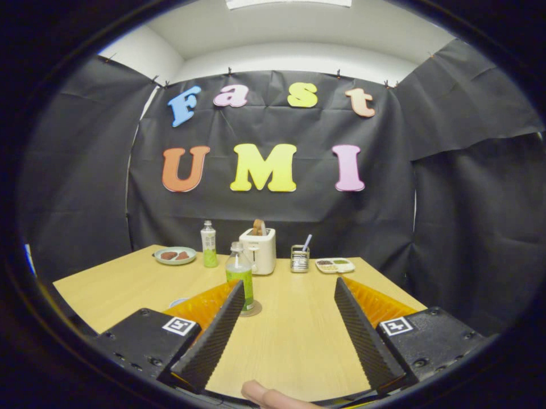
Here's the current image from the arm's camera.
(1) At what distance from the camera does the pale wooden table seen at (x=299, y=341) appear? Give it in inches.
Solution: In camera coordinates, the pale wooden table seen at (x=299, y=341) has a depth of 10.6 inches.
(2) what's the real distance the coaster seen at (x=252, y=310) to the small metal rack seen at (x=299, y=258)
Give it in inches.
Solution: A straight line from the coaster seen at (x=252, y=310) to the small metal rack seen at (x=299, y=258) would be 13.9 inches long.
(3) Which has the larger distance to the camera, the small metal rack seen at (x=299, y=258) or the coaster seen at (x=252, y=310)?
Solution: From the camera's viewpoint, the farther of the small metal rack seen at (x=299, y=258) and the coaster seen at (x=252, y=310) is the small metal rack.
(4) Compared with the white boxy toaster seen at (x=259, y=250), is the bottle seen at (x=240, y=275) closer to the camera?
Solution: yes
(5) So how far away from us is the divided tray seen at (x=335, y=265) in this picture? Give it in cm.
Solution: From the viewpoint of this photo, the divided tray seen at (x=335, y=265) is 69.9 centimetres away.
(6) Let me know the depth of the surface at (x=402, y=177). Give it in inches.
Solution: The distance from the camera to the surface at (x=402, y=177) is 33.6 inches.
